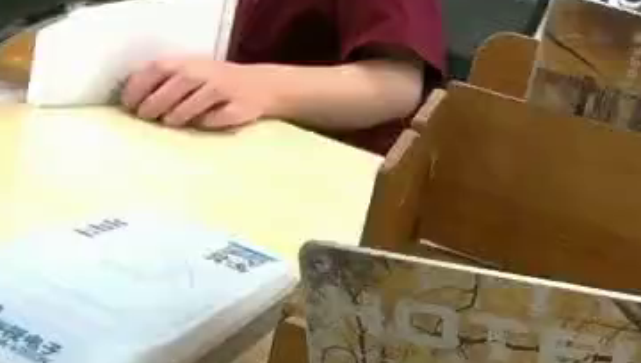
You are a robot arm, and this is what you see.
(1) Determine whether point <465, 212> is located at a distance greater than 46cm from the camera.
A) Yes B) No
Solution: B)
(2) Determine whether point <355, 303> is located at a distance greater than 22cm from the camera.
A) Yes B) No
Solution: B)
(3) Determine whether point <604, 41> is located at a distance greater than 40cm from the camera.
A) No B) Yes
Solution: A)
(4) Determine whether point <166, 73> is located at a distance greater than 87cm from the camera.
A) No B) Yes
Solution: A)
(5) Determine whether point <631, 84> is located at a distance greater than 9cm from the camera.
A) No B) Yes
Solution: B)
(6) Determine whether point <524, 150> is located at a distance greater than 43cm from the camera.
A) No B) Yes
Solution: A)
